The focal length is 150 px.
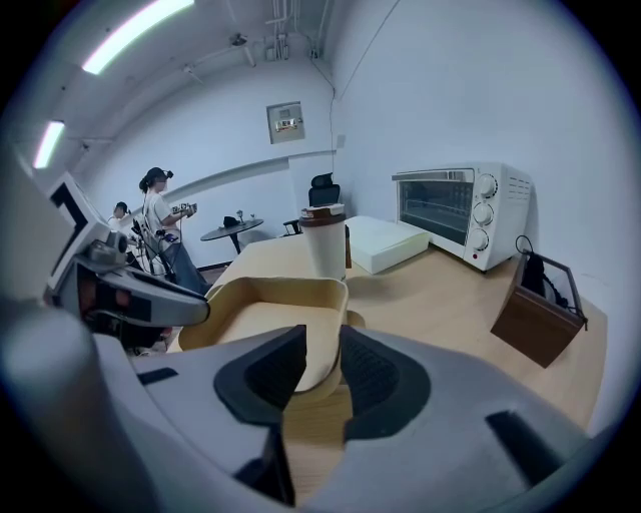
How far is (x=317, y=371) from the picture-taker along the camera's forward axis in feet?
0.367

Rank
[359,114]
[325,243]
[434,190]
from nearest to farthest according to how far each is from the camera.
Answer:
[325,243], [434,190], [359,114]

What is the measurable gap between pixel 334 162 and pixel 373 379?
92.35 inches

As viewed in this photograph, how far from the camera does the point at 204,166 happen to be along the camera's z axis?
1.730 meters

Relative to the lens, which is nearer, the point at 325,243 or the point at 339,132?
the point at 325,243

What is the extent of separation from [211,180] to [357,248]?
2.531m

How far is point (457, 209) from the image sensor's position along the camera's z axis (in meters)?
0.316

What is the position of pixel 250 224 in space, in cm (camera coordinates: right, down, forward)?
(-84.8, -32.1, 169.9)

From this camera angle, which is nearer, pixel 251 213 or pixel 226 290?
pixel 226 290

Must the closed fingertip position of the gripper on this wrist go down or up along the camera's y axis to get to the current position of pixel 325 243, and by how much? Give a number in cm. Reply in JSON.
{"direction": "up", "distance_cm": 6.7}

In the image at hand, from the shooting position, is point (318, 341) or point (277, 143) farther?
point (277, 143)

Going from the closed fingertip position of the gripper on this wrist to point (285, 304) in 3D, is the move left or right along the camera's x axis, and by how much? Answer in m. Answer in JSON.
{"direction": "left", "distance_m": 0.037}

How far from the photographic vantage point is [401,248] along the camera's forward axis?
1.270 ft

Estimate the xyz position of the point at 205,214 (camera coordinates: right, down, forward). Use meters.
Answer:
(-1.857, -0.590, 2.041)

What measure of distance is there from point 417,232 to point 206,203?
2.709 meters

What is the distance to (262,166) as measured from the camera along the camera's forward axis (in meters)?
1.928

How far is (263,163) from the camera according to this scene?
1.911m

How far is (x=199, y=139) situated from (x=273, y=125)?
1.156 m

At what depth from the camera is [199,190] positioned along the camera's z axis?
1.893m

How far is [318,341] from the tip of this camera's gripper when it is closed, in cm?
4.3

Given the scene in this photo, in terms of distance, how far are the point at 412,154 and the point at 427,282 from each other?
787 millimetres

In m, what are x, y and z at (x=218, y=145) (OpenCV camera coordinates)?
(-1.478, -1.524, 1.656)

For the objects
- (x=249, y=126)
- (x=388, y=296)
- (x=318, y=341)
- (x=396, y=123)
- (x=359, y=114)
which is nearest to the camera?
(x=318, y=341)

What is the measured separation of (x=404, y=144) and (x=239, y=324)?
3.643 feet

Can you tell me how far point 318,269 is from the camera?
0.988 ft

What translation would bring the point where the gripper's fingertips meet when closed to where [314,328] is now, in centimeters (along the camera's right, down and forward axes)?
(0.0, 2.5, 3.7)

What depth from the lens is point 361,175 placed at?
1.484 meters
